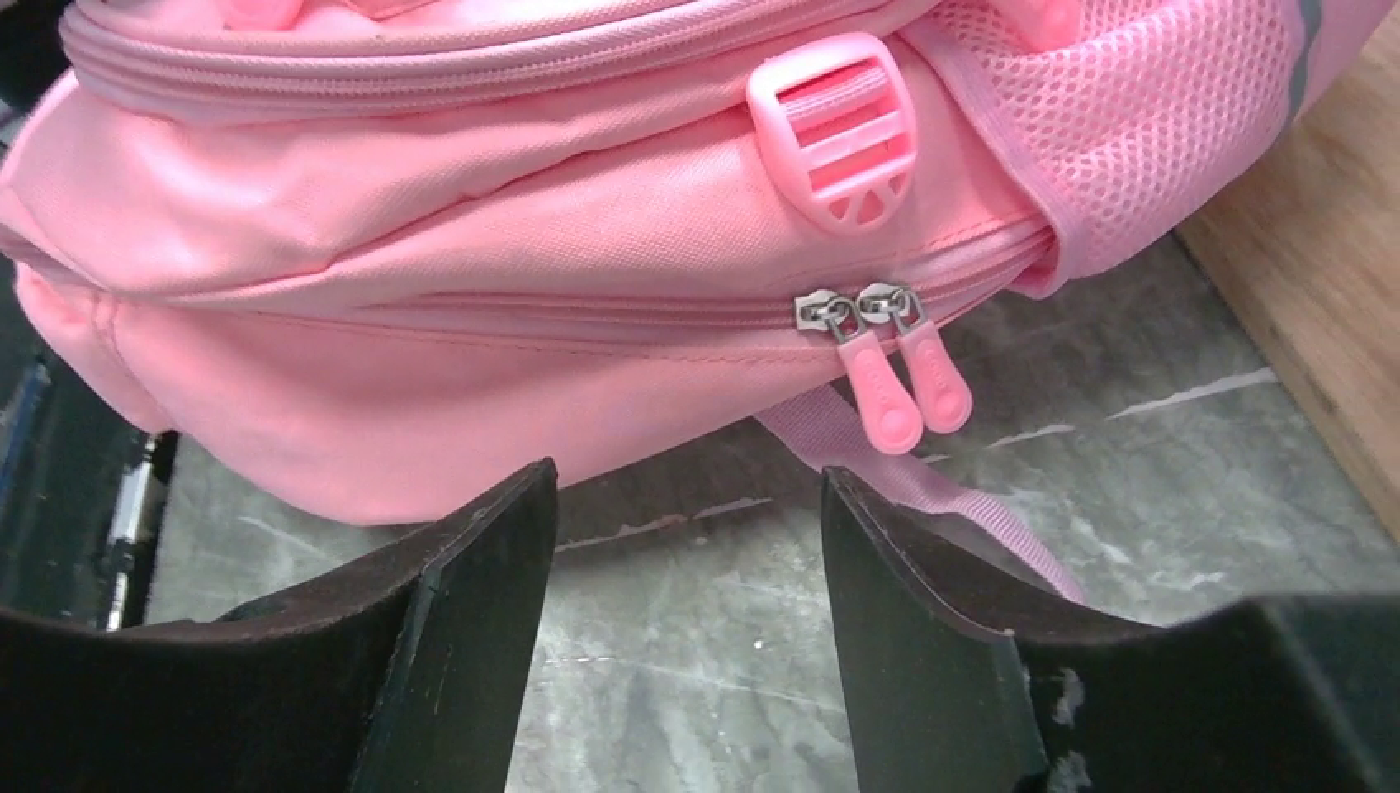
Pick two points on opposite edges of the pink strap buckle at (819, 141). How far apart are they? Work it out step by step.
Real size ~ 3.4 cm
Opposite edges: (761, 156), (915, 117)
Size in the image = sqrt((915 - 761)**2 + (156 - 117)**2) = 159 px
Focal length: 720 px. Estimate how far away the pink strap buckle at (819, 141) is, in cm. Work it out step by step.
Distance = focal length * real size / size in the image = 720 * 3.4 / 159 = 15.4 cm
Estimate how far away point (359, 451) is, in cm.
18.7
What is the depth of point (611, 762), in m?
0.202
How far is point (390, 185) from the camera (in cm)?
13.9
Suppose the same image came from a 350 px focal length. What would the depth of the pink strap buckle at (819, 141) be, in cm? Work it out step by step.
Distance = focal length * real size / size in the image = 350 * 3.4 / 159 = 7.5 cm
